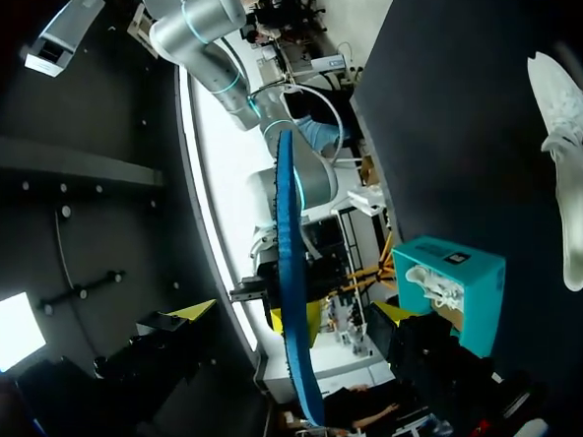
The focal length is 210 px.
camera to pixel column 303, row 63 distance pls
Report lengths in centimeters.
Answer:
258.0 centimeters
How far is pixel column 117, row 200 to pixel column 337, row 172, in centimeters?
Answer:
318.5 centimeters
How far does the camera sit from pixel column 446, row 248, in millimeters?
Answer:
429 millimeters
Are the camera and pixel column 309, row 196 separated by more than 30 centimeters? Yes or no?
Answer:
yes
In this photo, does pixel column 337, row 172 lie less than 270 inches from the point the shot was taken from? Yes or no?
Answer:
yes
